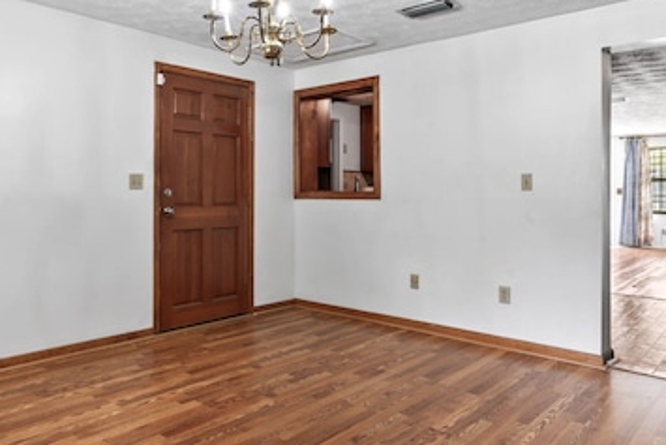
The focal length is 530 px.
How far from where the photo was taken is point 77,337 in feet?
11.8

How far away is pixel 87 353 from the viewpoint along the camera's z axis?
3.57 meters

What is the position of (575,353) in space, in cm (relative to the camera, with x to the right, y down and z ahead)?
(159, 88, 384)

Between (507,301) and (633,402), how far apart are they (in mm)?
1146

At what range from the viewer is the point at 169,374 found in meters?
3.22

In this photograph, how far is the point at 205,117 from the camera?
445 cm

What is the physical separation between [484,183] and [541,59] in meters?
0.95

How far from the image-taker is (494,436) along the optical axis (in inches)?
102

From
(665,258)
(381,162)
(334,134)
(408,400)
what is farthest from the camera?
(665,258)

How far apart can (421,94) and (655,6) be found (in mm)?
1618

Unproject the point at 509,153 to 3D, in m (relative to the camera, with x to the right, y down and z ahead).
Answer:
(1.27, -0.52, 4.13)

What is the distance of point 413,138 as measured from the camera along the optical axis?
15.0 ft

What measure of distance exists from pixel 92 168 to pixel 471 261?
2941 millimetres

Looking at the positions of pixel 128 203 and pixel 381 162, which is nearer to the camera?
pixel 128 203

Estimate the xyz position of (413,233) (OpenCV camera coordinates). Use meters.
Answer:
(0.65, 0.09, 4.61)

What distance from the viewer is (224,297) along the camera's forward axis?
466 centimetres

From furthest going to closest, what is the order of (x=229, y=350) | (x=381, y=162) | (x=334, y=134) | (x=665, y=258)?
1. (x=665, y=258)
2. (x=334, y=134)
3. (x=381, y=162)
4. (x=229, y=350)

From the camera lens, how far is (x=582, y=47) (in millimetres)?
3810

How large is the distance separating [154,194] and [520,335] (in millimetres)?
2927

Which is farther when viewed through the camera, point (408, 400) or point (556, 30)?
point (556, 30)

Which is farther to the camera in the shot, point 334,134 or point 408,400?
point 334,134

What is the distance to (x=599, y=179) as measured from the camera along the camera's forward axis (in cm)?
375

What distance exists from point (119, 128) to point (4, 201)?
38.7 inches
